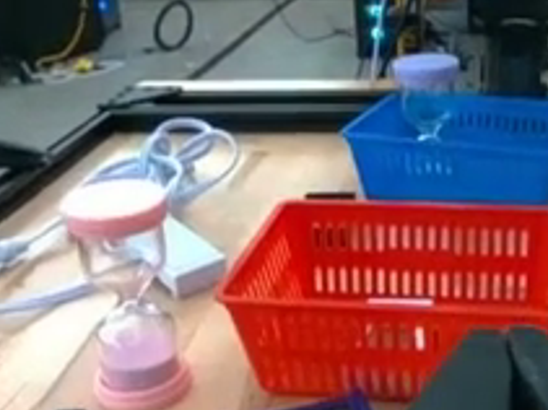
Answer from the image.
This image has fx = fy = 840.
From where this photo was taken, how far away is the surface at 198,291 (centimeters)?
Answer: 50.0
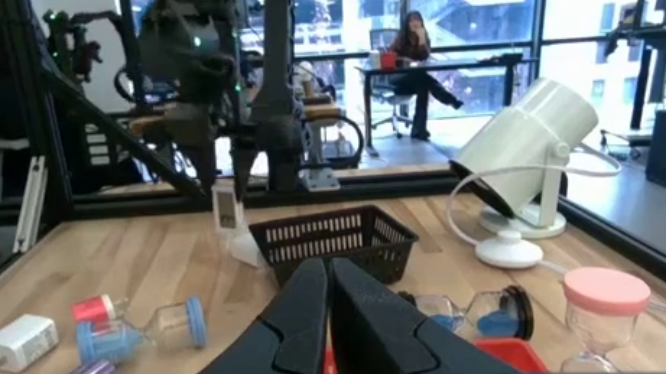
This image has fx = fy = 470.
From where this photo was taken, how far away is the surface at 519,113 (centimeters)?
Answer: 58.6
